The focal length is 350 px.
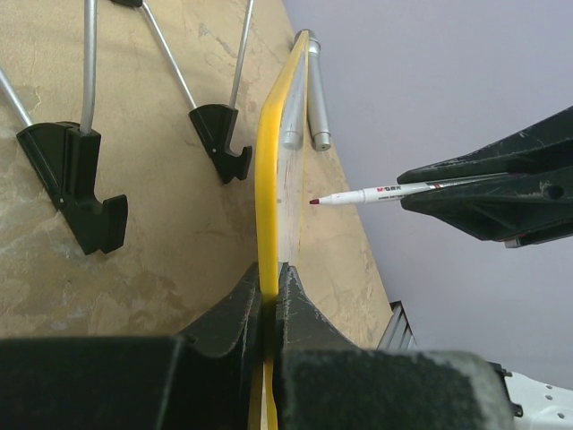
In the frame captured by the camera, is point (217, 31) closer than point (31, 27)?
No

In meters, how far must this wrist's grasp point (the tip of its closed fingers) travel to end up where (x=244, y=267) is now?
0.168

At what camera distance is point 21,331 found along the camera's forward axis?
15.5 cm

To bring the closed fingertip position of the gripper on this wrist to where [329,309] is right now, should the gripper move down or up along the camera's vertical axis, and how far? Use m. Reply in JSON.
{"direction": "down", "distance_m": 0.089}

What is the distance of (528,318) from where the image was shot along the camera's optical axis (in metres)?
0.605

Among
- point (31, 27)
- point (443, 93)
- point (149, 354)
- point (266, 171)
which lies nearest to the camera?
point (149, 354)

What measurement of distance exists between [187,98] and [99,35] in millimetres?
81

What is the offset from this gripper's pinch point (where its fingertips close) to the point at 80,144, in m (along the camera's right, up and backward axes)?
(-0.095, 0.060, -0.019)

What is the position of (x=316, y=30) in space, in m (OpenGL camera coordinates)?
(0.047, 0.366, -0.679)

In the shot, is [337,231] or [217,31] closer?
[217,31]

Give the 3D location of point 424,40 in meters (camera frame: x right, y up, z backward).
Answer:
(0.233, 0.312, -0.609)

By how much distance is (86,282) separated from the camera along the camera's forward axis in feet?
0.612

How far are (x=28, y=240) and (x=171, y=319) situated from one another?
94 millimetres

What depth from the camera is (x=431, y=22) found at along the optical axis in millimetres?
602

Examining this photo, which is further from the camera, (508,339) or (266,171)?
(508,339)

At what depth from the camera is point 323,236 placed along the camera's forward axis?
486mm

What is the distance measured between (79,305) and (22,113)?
0.104m

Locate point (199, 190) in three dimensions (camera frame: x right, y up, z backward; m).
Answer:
(-0.077, 0.023, -0.290)

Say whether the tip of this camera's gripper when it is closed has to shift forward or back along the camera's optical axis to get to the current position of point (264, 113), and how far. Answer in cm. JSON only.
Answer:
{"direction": "back", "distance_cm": 5.3}

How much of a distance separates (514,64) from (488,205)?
48.3cm

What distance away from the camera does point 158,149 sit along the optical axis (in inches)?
10.40

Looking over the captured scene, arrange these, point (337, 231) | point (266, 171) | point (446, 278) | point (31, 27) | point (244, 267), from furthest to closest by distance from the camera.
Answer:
point (446, 278), point (337, 231), point (244, 267), point (31, 27), point (266, 171)

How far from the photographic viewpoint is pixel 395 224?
670 mm

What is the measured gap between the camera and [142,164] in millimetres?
246

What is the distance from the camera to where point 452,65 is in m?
0.597

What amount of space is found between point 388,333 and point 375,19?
0.563 m

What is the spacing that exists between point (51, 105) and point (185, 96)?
129mm
